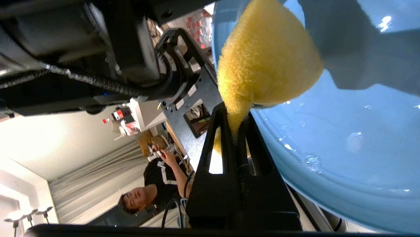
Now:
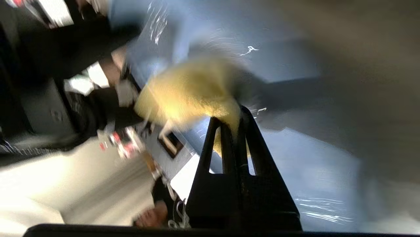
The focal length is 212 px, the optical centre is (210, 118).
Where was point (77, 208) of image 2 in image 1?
[66, 179]
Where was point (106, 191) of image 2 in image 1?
[97, 166]
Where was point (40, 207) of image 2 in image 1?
[28, 174]
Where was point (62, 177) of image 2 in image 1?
[55, 147]
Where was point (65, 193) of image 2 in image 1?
[56, 162]
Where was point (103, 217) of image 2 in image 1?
[90, 192]
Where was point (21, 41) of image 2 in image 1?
out of view
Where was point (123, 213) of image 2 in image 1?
[110, 191]
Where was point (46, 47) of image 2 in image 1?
out of view
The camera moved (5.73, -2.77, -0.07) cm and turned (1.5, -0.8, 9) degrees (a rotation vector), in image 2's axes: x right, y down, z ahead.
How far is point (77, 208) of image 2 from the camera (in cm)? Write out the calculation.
Same point in image 1: (66, 179)
Lens distortion: small
With the camera's turn undone = (66, 179) rotated by (-1.5, 0.8, -9) degrees = (81, 206)
Disparity in x = 81 - 77 = 4 px, too small to triangulate
Depth ≈ 354.2 cm
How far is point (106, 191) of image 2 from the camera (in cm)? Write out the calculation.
Same point in image 1: (97, 166)
Lens distortion: small
With the camera's turn undone = (97, 166) rotated by (-1.5, 0.8, -9) degrees = (109, 188)
Disparity in x = 109 - 106 = 3 px, too small to triangulate
Depth ≈ 364.4 cm
